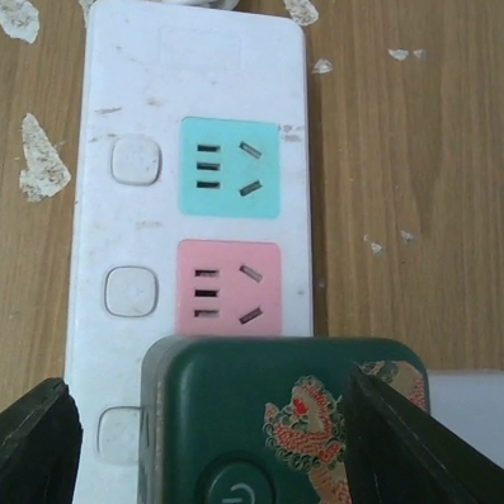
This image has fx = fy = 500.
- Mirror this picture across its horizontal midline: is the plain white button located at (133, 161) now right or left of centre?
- left
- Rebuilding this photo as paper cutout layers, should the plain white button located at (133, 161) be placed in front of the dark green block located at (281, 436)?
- no
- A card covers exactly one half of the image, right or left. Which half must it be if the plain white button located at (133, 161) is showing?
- right
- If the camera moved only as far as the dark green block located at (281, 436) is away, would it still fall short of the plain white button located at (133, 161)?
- yes
